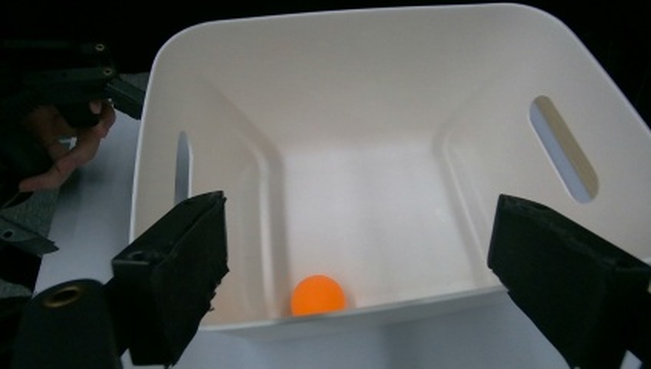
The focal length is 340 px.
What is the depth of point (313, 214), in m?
0.305
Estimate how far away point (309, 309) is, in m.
0.248
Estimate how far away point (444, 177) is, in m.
0.327
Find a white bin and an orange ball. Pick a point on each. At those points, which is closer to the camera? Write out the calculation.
White bin: at (349, 114), depth ~ 30.0 cm
Orange ball: at (317, 295), depth ~ 25.1 cm
Compare the depths: 25.1 < 30.0
Closer to the camera: orange ball
